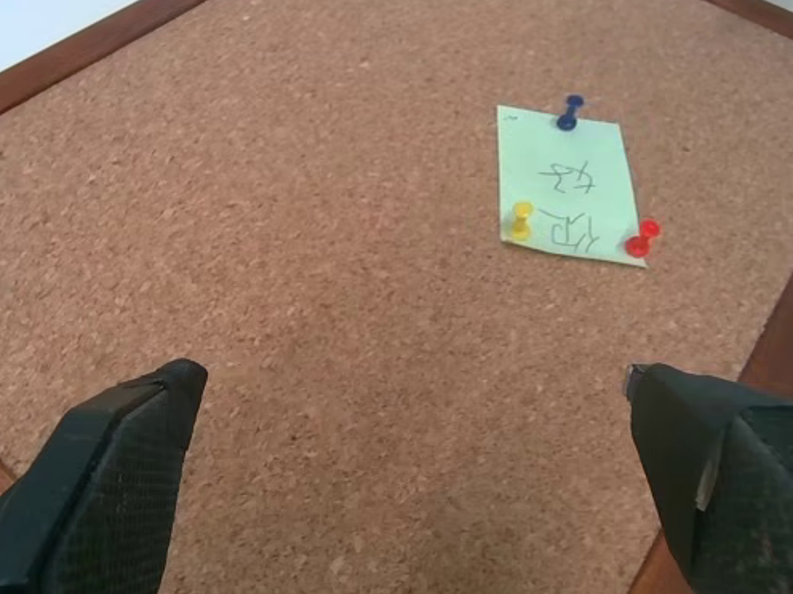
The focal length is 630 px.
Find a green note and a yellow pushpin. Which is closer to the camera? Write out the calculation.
Green note: pixel (573, 179), depth ≈ 23.3 cm
Yellow pushpin: pixel (523, 209), depth ≈ 20.7 cm
Depths: 20.7 < 23.3
Closer: yellow pushpin
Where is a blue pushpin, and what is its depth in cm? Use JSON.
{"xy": [566, 122], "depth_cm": 24.6}
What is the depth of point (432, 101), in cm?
25.0
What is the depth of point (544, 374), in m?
0.19
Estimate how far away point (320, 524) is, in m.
0.16
